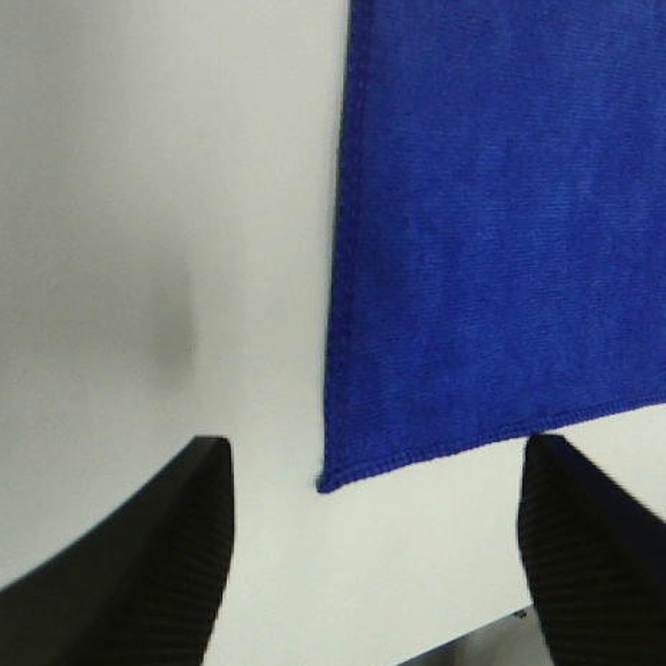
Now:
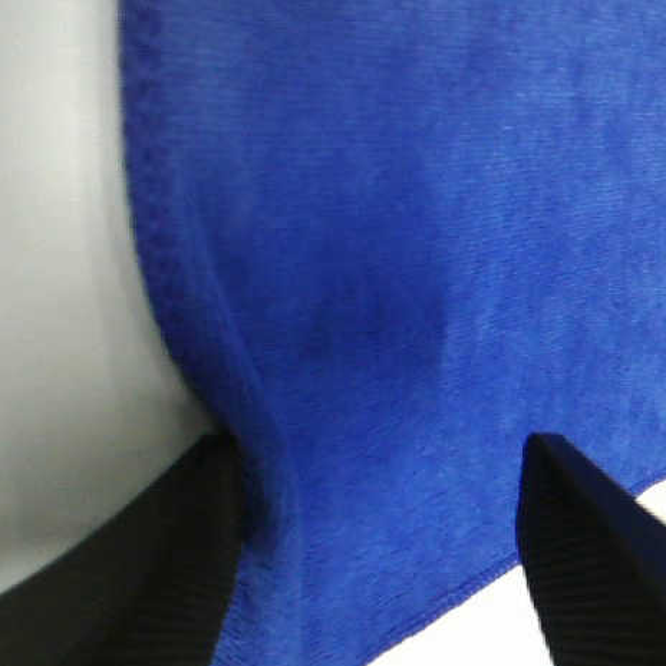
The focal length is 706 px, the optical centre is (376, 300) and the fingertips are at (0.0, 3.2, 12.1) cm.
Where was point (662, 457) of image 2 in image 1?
out of view
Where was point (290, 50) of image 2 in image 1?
out of view
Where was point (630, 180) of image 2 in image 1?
out of view
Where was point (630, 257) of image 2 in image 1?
out of view
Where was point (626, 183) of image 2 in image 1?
out of view
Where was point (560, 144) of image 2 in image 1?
[645, 51]
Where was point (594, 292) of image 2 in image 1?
out of view
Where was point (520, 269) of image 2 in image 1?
[613, 150]
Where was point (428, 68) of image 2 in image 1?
out of view
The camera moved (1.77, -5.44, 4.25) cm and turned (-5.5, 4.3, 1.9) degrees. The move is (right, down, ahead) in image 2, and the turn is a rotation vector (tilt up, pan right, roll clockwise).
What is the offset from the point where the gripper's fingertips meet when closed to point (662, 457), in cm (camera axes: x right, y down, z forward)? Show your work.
Same point in image 1: out of view, so can't triangulate
Depth ≈ 22.1 cm
Right of the camera = (x − centre x) × depth / focal length = (662 − 376) × 22.1 / 706 = 9.0 cm
Down from the camera = (y − centre y) × depth / focal length = (457 − 300) × 22.1 / 706 = 4.9 cm
Offset = (right, down, depth) − fingertips = (9.0, 4.9, 22.1) − (0.0, 3.2, 12.1) = (9.0, 1.7, 10.0) cm
Would the fingertips close on that exact spot? no
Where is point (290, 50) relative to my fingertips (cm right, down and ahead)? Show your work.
Same point in image 1: out of view, so can't triangulate
Depth ≈ 10.2 cm
Right of the camera = (x − centre x) × depth / focal length = (290 − 376) × 10.2 / 706 = -1.2 cm
Down from the camera = (y − centre y) × depth / focal length = (50 − 300) × 10.2 / 706 = -3.6 cm
Offset = (right, down, depth) − fingertips = (-1.2, -3.6, 10.2) − (0.0, 3.2, 12.1) = (-1.2, -6.8, -1.9) cm
Would the fingertips close on that exact spot? no
